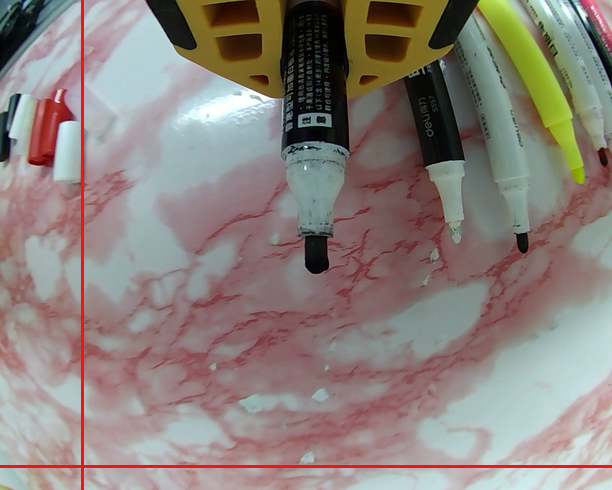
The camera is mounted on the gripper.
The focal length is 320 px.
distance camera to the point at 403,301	113 mm
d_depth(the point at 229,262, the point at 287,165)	54 mm
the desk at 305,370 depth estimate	119 mm
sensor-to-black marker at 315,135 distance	63 mm
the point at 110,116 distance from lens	125 mm
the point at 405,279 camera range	113 mm
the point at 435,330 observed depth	112 mm
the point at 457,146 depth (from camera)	95 mm
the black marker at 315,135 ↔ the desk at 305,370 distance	91 mm
